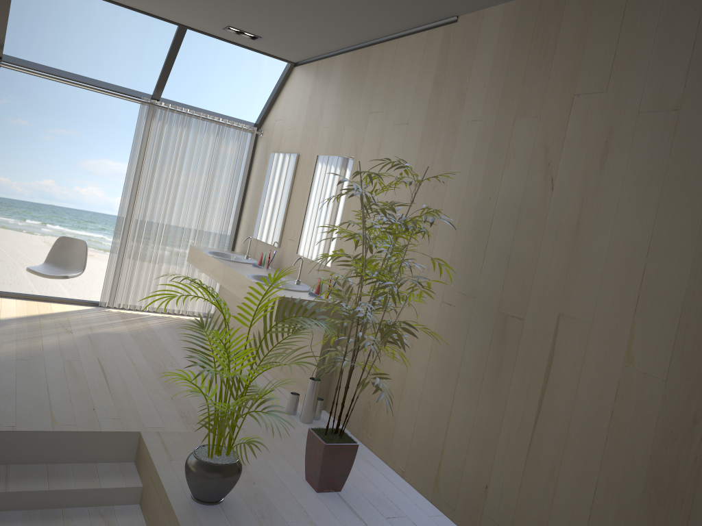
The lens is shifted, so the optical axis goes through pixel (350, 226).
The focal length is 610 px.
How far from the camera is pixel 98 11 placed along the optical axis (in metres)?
14.9

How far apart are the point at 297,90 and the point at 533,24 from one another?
3015mm

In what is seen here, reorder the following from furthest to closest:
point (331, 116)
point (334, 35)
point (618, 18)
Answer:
point (331, 116)
point (334, 35)
point (618, 18)

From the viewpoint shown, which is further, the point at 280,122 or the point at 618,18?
the point at 280,122

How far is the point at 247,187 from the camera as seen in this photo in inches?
258

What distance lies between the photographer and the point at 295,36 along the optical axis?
5020 millimetres

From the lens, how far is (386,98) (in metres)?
4.36

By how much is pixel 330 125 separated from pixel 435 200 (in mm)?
1721

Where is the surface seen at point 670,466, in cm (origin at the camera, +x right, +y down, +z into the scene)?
(115, 86, 218)

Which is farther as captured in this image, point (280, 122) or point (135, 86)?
point (135, 86)

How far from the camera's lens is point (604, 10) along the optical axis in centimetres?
280

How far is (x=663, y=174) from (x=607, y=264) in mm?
422

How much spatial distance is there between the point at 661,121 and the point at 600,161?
0.30 meters

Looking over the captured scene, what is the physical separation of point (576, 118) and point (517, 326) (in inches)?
40.1

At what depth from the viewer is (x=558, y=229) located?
281 cm

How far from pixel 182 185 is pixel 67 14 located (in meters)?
11.0

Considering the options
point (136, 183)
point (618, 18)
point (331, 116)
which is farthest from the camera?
point (136, 183)

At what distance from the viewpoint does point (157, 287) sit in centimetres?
611

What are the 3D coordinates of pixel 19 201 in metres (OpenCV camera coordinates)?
(-7.97, -0.62, 14.59)

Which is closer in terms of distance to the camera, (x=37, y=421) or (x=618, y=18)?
(x=618, y=18)

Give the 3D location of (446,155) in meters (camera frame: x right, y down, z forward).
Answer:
(0.57, -0.42, 3.63)

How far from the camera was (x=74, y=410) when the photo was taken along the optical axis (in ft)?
11.2

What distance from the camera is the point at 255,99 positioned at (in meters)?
16.2
